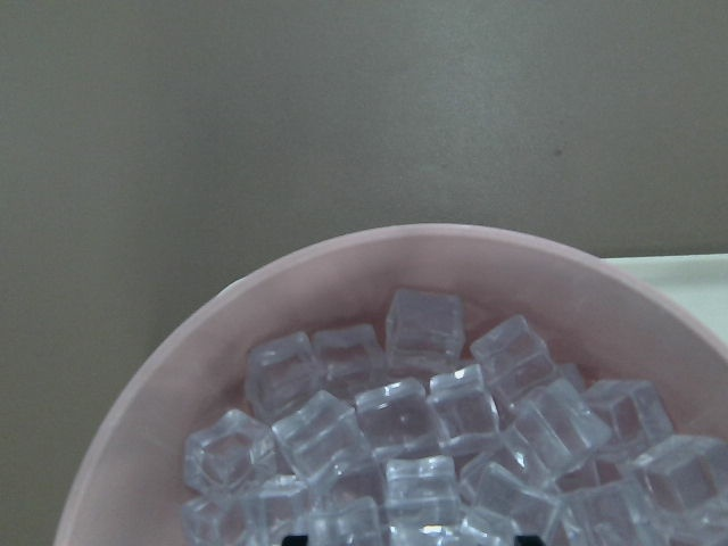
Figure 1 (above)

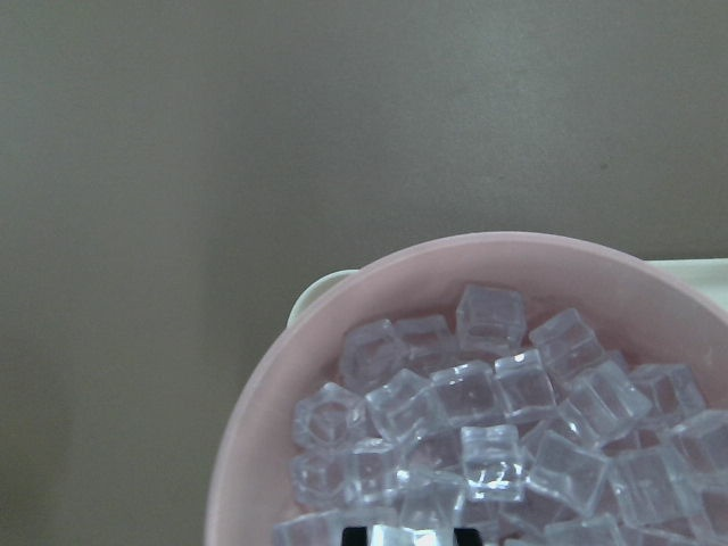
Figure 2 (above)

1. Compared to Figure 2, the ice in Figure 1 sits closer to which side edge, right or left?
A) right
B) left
B) left
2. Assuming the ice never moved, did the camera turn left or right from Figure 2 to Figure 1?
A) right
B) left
A) right
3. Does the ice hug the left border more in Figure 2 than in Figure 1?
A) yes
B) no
B) no
